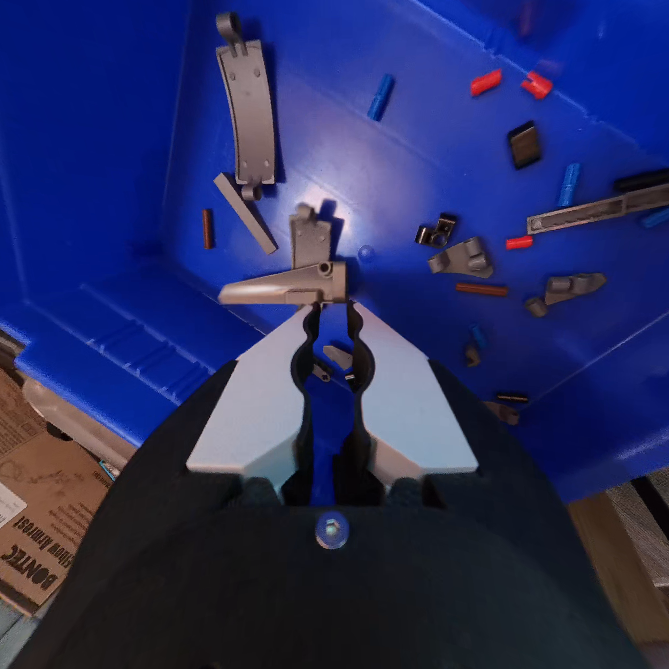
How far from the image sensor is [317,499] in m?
0.151

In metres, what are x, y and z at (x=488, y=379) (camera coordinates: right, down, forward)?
(0.093, 0.028, 0.170)

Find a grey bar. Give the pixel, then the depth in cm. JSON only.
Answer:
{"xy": [246, 213], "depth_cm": 16.2}

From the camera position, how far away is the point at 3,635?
3841mm

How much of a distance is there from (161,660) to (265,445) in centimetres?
3.5

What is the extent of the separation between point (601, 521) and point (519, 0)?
51.5 cm

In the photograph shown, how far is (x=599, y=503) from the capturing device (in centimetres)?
38.5

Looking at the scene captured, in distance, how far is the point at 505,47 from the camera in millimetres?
103

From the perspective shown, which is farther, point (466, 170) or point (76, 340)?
point (76, 340)

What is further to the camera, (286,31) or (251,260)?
(251,260)

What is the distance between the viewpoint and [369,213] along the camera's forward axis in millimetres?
148

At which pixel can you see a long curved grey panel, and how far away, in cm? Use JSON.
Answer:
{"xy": [250, 119], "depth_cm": 14.2}

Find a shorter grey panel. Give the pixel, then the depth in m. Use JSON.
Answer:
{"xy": [310, 242], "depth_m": 0.159}

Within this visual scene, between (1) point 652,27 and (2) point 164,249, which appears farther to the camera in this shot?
(2) point 164,249

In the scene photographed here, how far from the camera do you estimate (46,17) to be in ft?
0.323

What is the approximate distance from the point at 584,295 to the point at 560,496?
3.79 inches

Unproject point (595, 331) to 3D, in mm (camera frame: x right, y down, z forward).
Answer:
(130, -2, 140)

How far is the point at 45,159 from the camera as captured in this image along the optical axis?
0.398 ft

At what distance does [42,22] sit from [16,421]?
454 millimetres

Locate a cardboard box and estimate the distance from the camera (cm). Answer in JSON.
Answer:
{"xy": [36, 489], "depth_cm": 35.5}

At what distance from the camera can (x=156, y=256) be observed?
0.203 meters

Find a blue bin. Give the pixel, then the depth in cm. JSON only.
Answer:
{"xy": [108, 181], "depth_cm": 14.8}
